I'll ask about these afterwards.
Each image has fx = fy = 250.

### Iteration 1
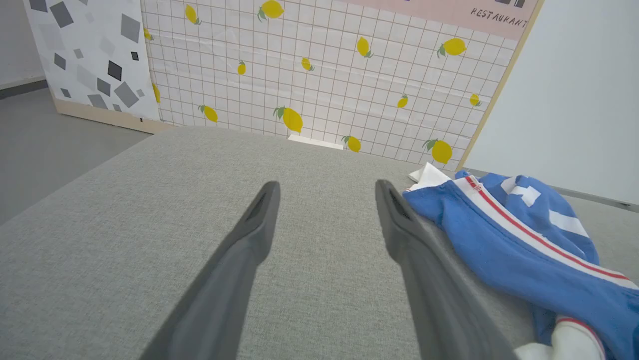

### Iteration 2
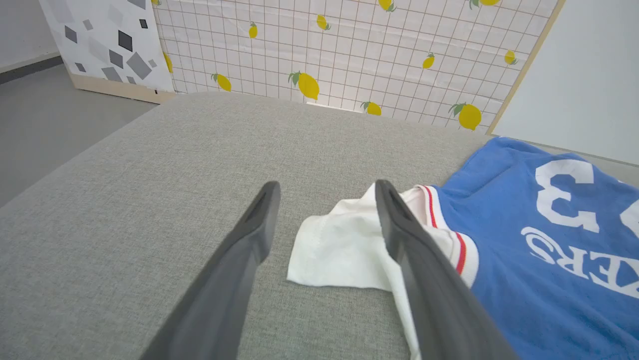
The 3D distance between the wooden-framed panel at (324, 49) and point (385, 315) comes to eighty-three centimetres.
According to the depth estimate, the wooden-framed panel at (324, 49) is eighty-one centimetres from the camera.
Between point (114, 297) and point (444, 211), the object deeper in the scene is point (444, 211).
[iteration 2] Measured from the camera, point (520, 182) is twenty-six centimetres away.
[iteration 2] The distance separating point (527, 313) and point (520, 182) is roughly sixteen centimetres.
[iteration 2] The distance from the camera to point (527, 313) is fifteen centimetres.
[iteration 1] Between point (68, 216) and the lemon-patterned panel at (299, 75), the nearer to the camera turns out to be point (68, 216).
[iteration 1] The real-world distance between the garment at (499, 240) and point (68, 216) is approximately forty-three centimetres.
